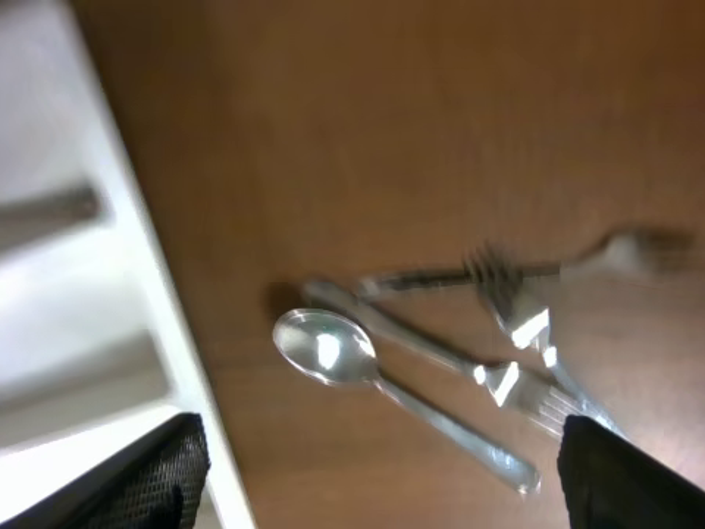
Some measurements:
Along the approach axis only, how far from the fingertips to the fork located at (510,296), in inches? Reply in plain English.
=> Along the gripper's pointing direction, the fork located at (510,296) lies ahead of the fingertips by 7.2 in.
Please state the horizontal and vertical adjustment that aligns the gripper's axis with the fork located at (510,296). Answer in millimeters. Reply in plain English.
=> To line the gripper up with the fork located at (510,296) in its own frame, it should move 79 mm right and 68 mm down.
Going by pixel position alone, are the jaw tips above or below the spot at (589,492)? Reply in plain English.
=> In the picture, the jaw tips are above the spot at (589,492).
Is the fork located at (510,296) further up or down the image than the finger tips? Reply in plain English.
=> In the image, the fork located at (510,296) appears further up.
